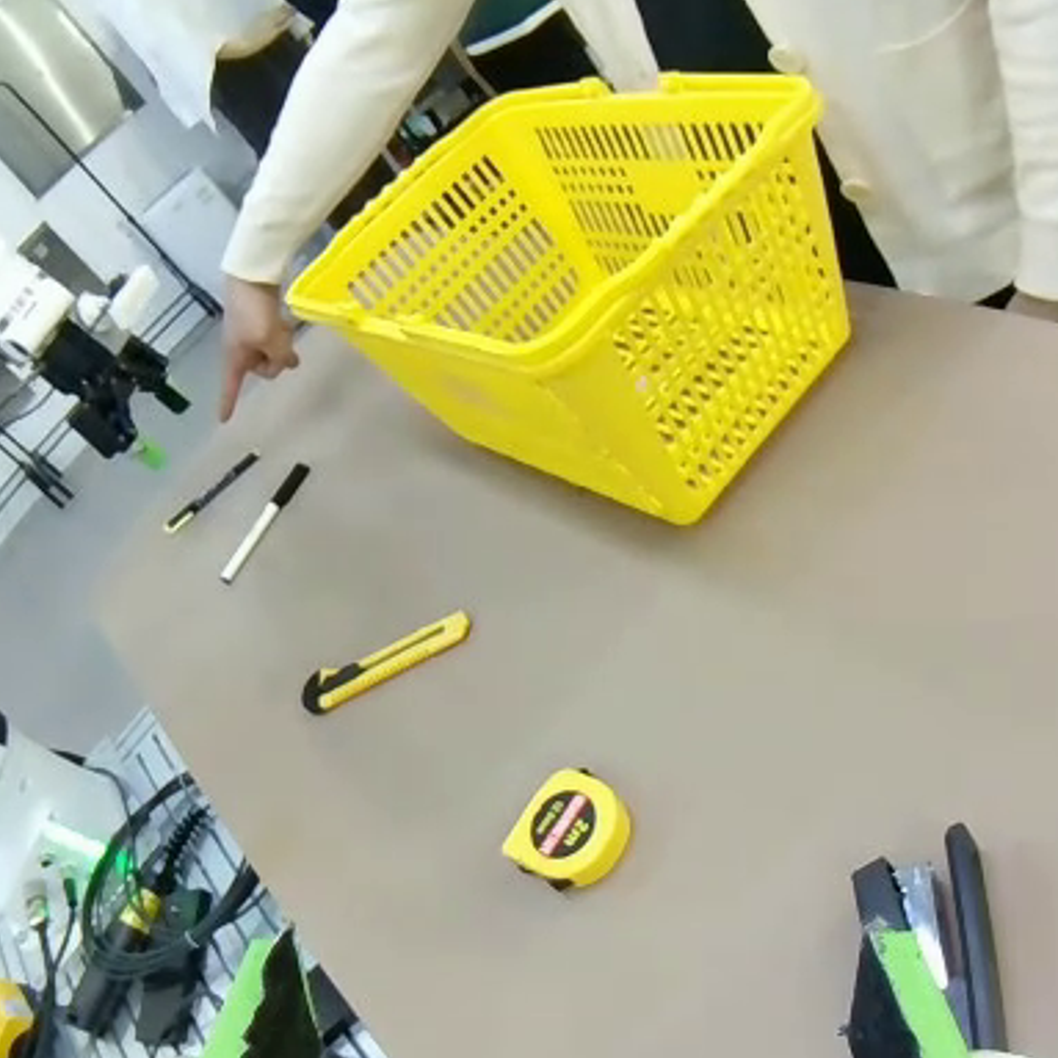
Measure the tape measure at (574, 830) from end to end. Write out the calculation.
Real size: about 5.6 cm
Opposite edges: (544, 876), (604, 786)
Size in pixels = sqrt((604 - 544)^2 + (876 - 786)^2) = 108 px
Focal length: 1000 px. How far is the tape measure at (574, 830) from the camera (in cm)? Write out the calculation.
Distance from the camera = focal length * real size / size in pixels = 1000 * 5.6 / 108 = 51.9 cm
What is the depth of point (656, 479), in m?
0.578
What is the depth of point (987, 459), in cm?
53.6
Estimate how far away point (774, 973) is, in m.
0.440
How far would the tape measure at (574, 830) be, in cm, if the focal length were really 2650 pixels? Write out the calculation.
Distance from the camera = focal length * real size / size in pixels = 2650 * 5.6 / 108 = 137.4 cm
